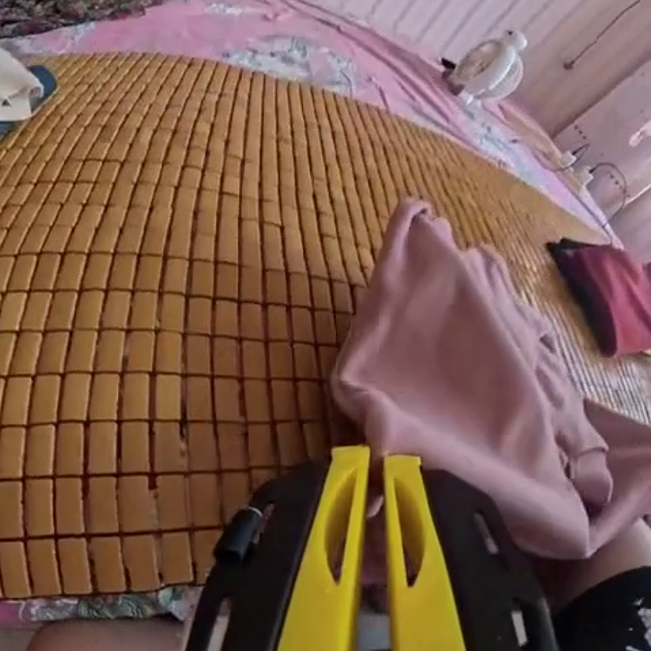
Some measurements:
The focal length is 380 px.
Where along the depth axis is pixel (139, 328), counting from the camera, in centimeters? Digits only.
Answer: 36.3
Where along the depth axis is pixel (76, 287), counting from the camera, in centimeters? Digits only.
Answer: 36.5
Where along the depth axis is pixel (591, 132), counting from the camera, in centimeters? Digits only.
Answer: 193.3
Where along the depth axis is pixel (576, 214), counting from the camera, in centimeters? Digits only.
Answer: 120.8
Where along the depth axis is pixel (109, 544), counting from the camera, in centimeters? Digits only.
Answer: 24.6
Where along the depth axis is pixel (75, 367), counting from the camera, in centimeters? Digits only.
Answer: 32.0
